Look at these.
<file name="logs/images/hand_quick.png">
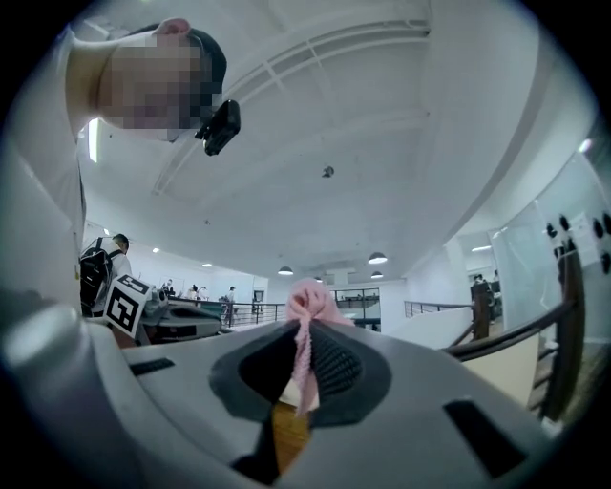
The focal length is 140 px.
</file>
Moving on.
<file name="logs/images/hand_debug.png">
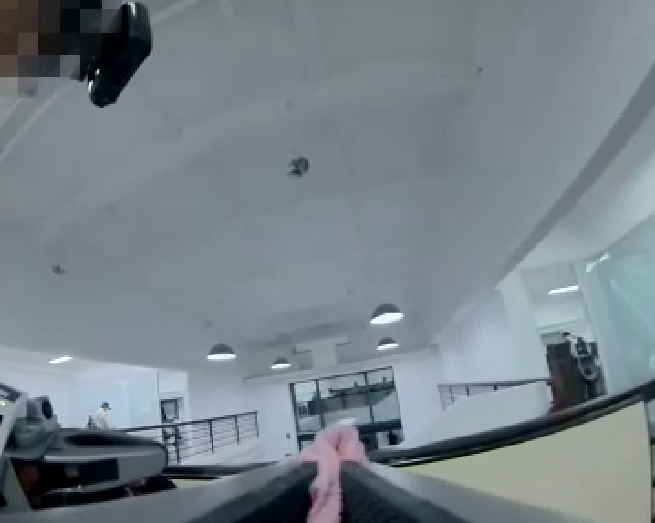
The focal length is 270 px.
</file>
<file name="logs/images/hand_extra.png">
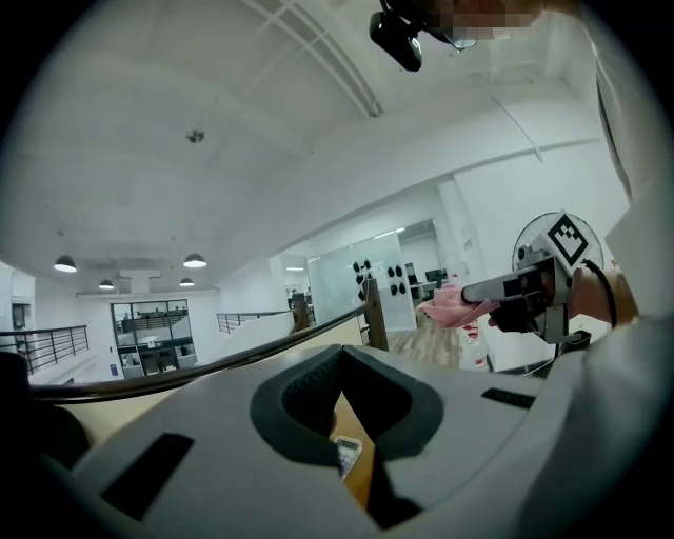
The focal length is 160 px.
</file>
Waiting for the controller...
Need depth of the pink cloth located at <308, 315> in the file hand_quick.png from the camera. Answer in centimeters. I'd estimate 11 centimetres.
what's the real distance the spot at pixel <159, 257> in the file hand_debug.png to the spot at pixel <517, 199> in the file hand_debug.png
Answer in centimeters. I'd say 443 centimetres.
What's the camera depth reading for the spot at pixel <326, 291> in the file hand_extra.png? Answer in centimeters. I'd estimate 462 centimetres.
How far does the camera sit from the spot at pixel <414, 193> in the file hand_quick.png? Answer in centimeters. 268 centimetres from the camera.
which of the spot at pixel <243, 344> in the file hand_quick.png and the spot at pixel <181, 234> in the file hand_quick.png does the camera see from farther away Probably the spot at pixel <181, 234> in the file hand_quick.png.
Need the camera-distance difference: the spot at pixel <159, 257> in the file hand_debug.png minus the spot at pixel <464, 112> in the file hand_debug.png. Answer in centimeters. 120 centimetres more distance.
